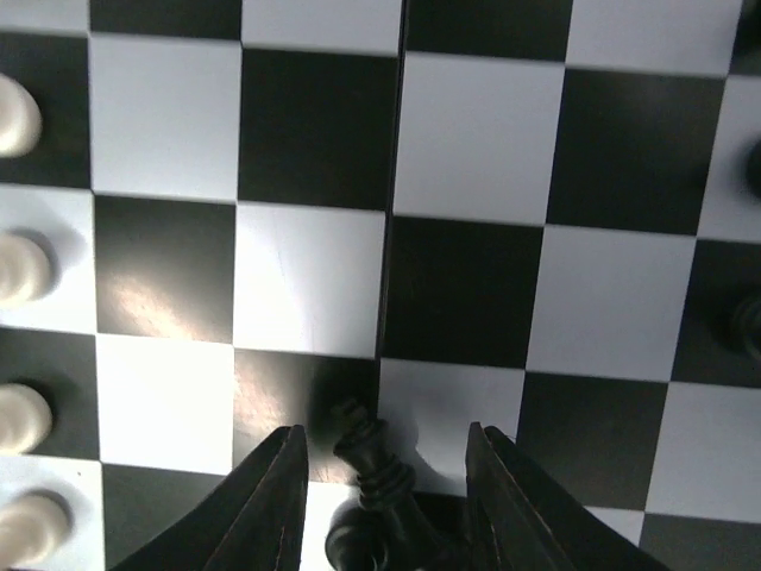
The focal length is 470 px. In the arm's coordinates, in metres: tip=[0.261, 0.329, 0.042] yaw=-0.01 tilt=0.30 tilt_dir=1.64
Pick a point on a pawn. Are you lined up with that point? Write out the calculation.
Pawn: at (25, 411)
Going straight down, the gripper lands at: (385, 452)
Error right in the image ~ -0.081 m
Error up in the image ~ 0.005 m
Image right, in the arm's axes = (cos(yaw), sin(yaw)) = (cos(-0.01), sin(-0.01)) = (1.000, -0.010)
Image up, in the arm's axes = (-sin(yaw), cos(yaw)) = (0.010, 1.000)
Move = error right * image right + error up * image up = -0.081 * (1.000, -0.010) + 0.005 * (0.010, 1.000) = (-0.081, 0.006) m
Goal = tip + move = (0.261, 0.329) + (-0.081, 0.006) = (0.180, 0.335) m
Distance to move = sqrt((-0.081)**2 + 0.006**2) = 0.081 m
Lined up (within 0.02 m)? 0.081 >= 0.02, so no
